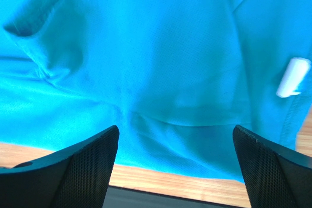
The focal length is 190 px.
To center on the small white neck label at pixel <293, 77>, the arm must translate right.
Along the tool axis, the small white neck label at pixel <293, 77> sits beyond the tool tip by 19mm.
